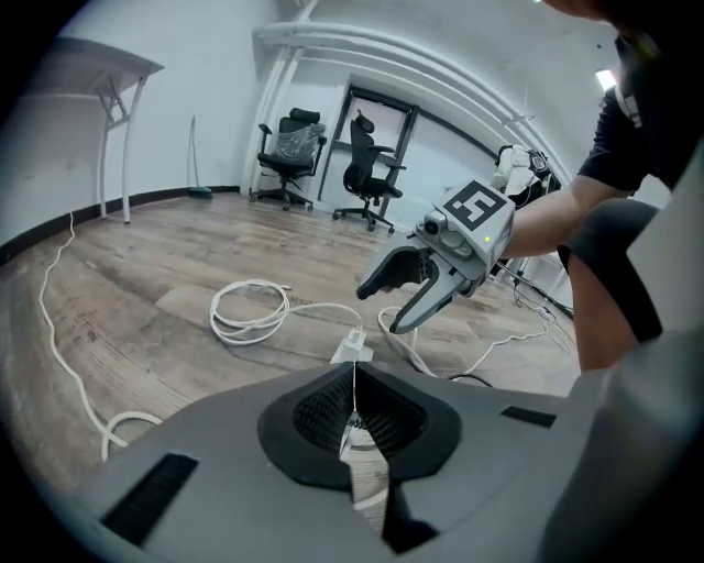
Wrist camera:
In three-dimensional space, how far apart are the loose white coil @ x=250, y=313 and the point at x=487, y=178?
144.0 inches

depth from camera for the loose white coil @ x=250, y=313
11.6 inches

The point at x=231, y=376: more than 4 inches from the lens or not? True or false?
True

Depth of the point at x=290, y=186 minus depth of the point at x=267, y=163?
24.3 inches

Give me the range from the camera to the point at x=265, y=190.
64.0 inches

